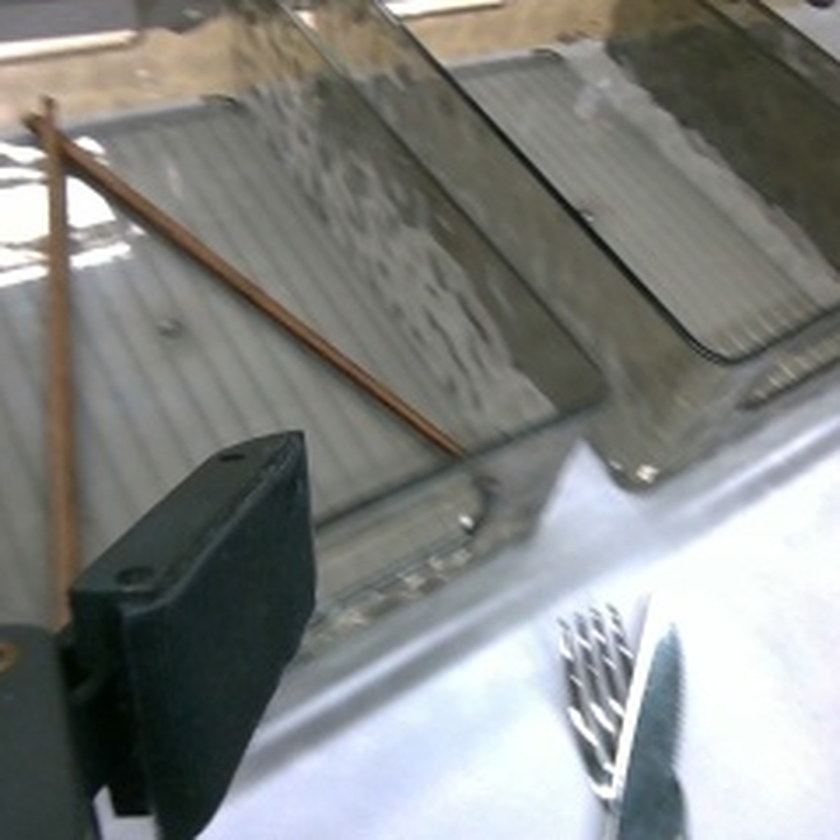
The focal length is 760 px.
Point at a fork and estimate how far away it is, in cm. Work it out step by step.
Location: (596, 649)
Edges: (567, 711), (623, 705)
Apparent span = √((623 − 567)² + (711 − 705)²) = 56 px
Actual span ≈ 1.7 cm
Depth = focal length × actual span / apparent span = 760 × 1.7 / 56 = 23.1 cm
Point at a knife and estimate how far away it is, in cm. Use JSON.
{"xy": [659, 687], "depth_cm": 23.2}
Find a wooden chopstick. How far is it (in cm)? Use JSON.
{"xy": [92, 169], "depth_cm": 29.9}
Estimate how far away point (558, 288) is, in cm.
25.6
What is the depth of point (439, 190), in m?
0.230
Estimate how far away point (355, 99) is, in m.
0.253
